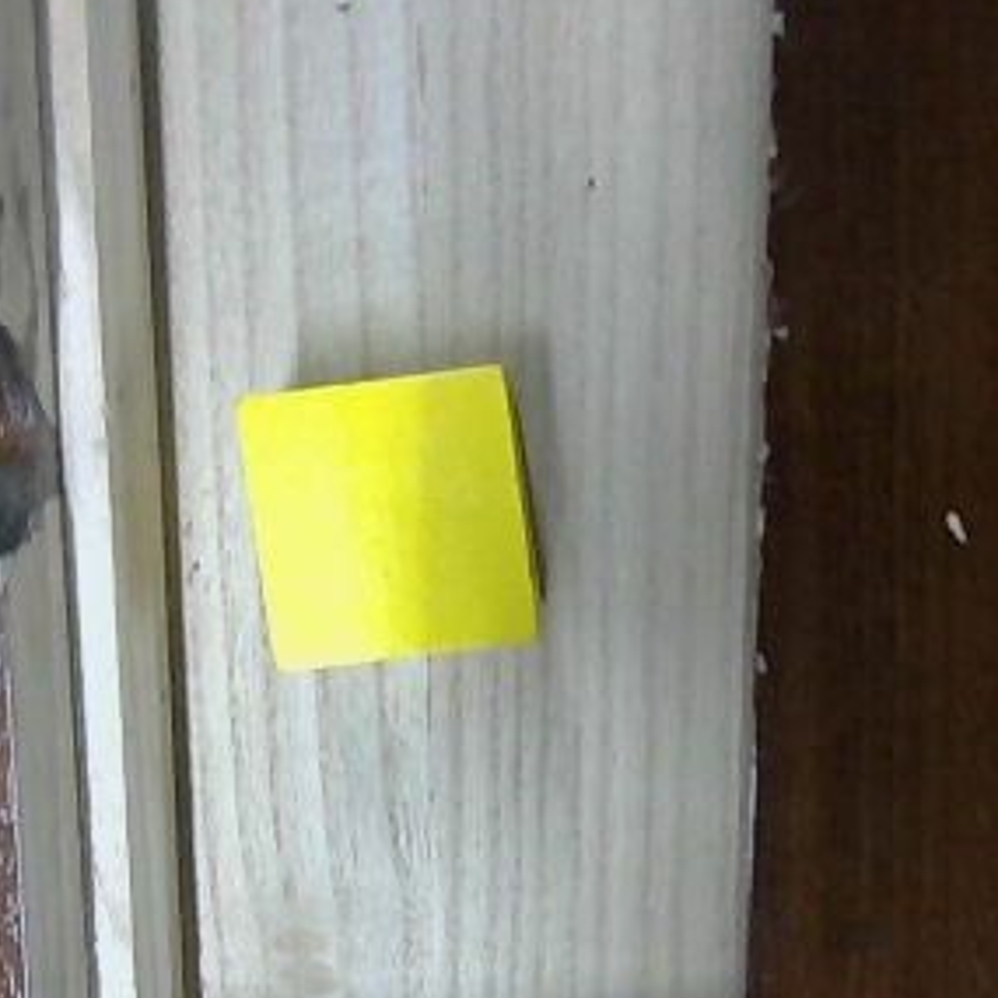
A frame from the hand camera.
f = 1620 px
Prompt: Would a ruler show the yellow block at (383, 481) as wider than 3 cm?
(1) No
(2) Yes
Response: (2) Yes

Prompt: Say the depth of the yellow block at (383, 481).
(1) 46 cm
(2) 73 cm
(3) 29 cm
Response: (3) 29 cm

